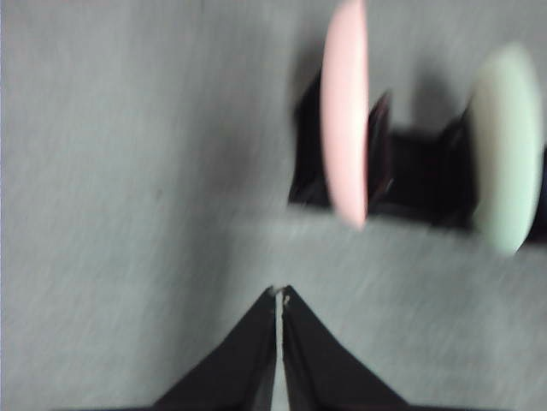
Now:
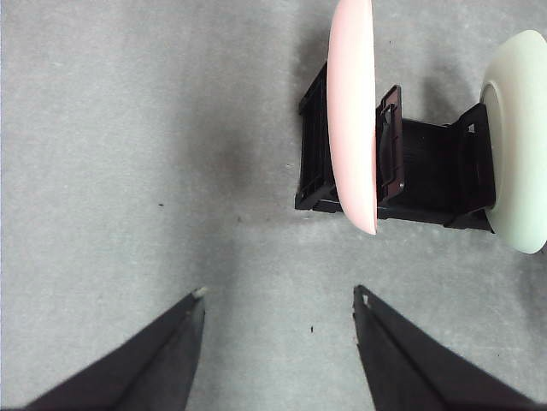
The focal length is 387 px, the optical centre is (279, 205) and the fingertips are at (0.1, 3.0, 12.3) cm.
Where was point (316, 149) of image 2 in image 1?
[310, 148]
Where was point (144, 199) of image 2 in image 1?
[143, 188]
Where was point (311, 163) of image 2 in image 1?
[305, 160]
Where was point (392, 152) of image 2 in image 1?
[382, 152]
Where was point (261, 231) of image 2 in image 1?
[256, 222]
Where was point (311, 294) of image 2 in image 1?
[302, 285]
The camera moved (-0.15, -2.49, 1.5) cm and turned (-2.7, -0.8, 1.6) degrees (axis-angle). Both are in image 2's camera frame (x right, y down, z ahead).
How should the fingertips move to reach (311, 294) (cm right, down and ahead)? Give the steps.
Match in image 1: (302, 285)
Lens distortion: small
Without the rotation = (302, 285) rotated by (2.7, 0.8, -1.6) degrees = (309, 265)
Shift in y = 265 − 294 = -29 px
Pixels from centre = 265 − 205 = 60 px
Depth = (focal length × move down − pixels from centre × move ahead) / shift = (387 × (-2.49) − 60 × 1.5) / (-29) = (-963.63 − 90) / (-29) = -1053.63 / (-29) = 36.3 cm
Right of the camera = (x − centre x) × depth / focal length = (311 − 279) × 36.3 / 387 = 3.0 cm
Down from the camera = (y − centre y) × depth / focal length = (294 − 205) × 36.3 / 387 = 8.3 cm
From the fingertips = (right, down, depth) − fingertips = (3.0, 8.3, 36.3) − (0.1, 3.0, 12.3) = (2.9, 5.3, 24.0) cm
Between the fingers? no
